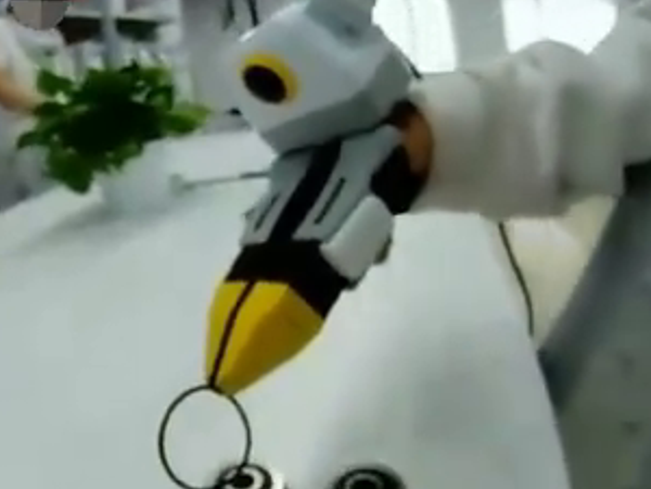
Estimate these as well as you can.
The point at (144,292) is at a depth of 0.47 meters.
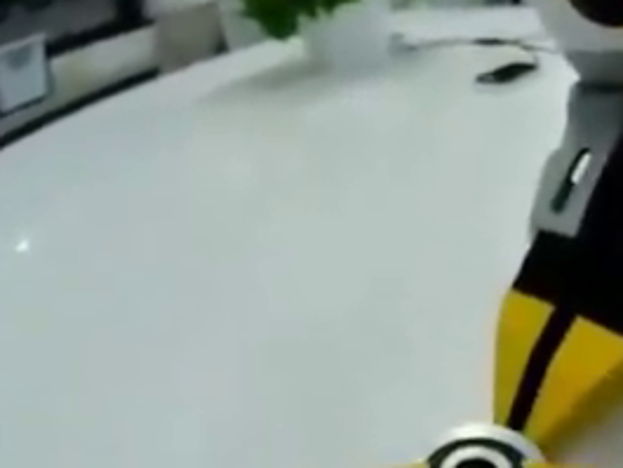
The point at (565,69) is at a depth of 0.59 meters.
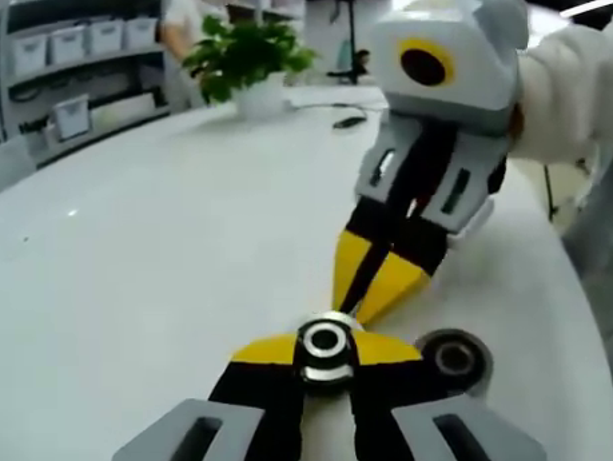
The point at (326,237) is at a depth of 0.23 meters.
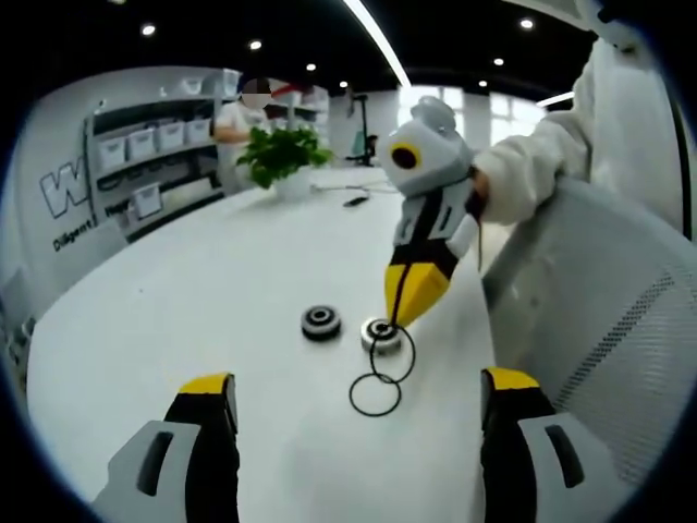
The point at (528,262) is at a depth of 0.24 meters.
